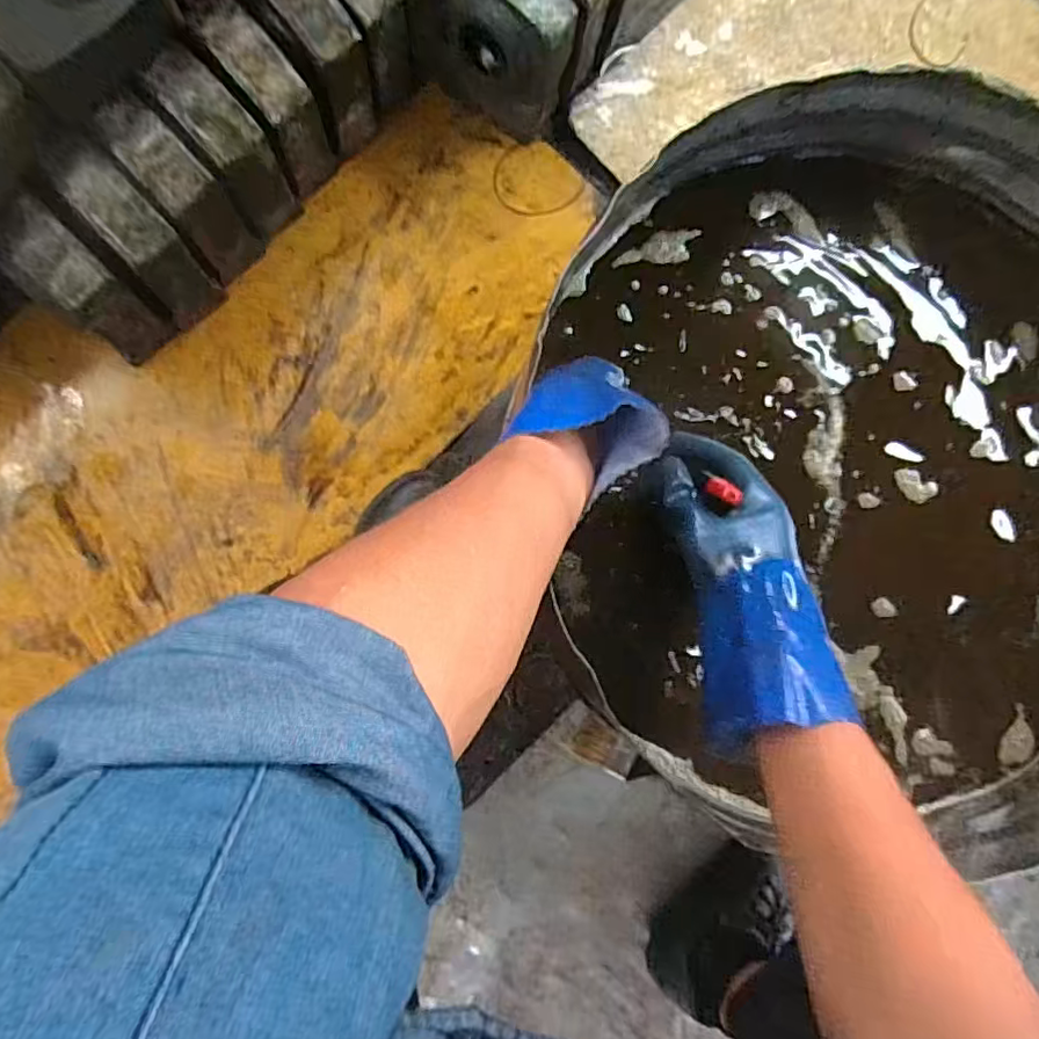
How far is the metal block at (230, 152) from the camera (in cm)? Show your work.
Edge pixels: (161, 52), (291, 218)
Real size ≈ 25.4 cm
Size in the image = √((291 − 161)² + (218 − 52)²) = 211 px
Focal length ≈ 660 px
Depth = focal length × real size / size in the image = 660 × 25.4 / 211 = 79.5 cm
